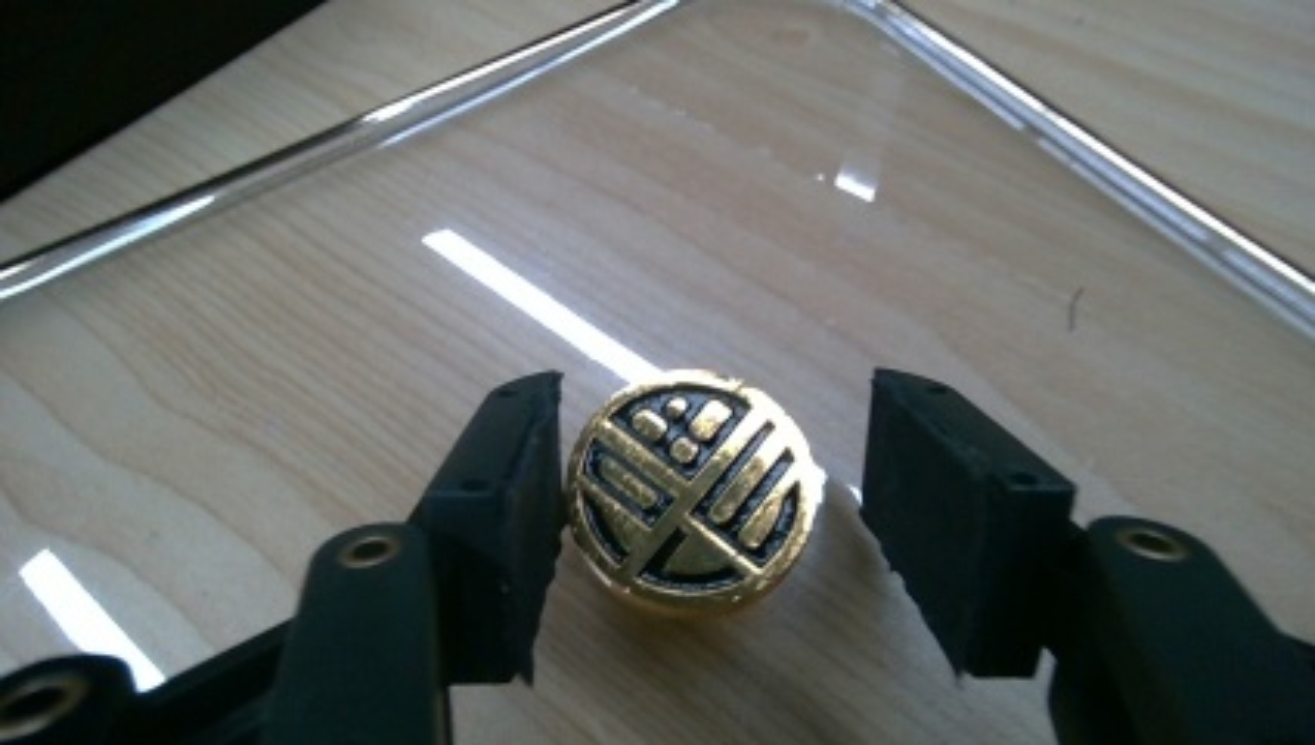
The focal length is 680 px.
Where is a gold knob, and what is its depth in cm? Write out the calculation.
Pixel: (693, 473)
Edge pixels: (580, 438), (799, 548)
Size in pixels = sqrt((799 - 580)^2 + (548 - 438)^2) = 245 px
Actual size: about 3.0 cm
Distance = focal length * actual size / size in pixels = 680 * 3.0 / 245 = 8.3 cm
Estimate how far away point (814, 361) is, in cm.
13.0
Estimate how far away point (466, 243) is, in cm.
14.7
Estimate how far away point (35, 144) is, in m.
0.156
